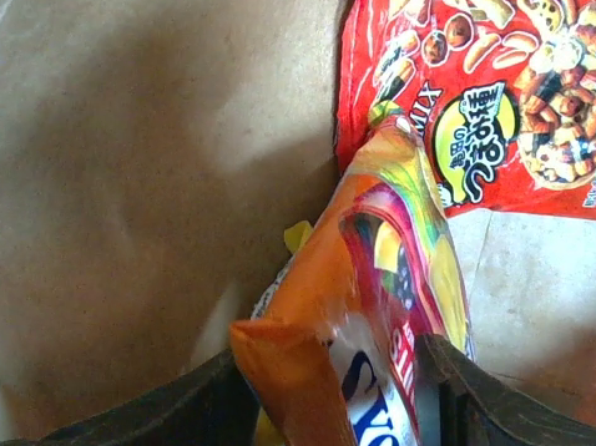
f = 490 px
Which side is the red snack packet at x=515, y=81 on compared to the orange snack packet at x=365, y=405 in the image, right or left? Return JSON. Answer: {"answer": "right"}
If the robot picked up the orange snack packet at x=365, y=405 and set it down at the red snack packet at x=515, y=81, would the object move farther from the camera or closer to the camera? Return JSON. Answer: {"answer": "farther"}
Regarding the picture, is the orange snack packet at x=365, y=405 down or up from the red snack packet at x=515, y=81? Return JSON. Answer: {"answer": "down"}
